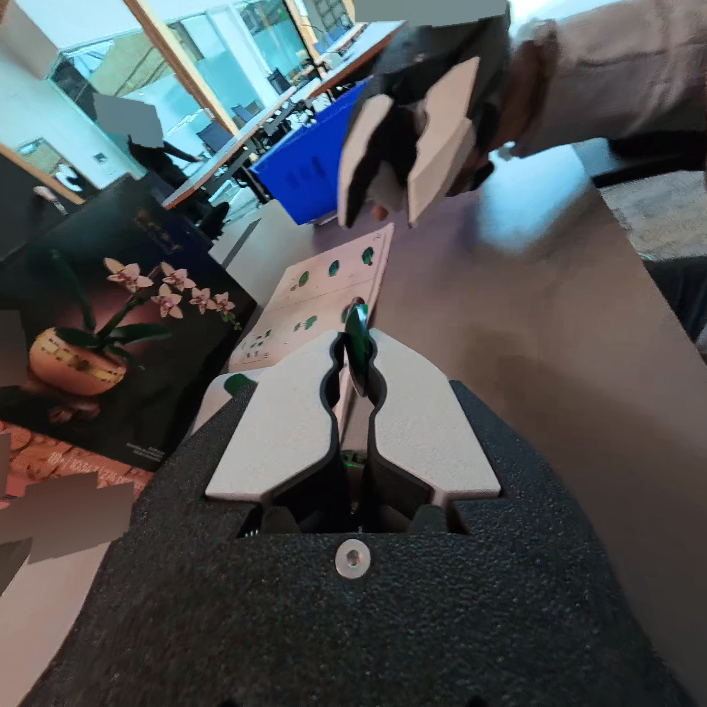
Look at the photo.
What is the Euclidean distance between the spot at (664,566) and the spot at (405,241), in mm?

297

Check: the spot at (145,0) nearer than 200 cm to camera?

No.

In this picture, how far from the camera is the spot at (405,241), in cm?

32.0

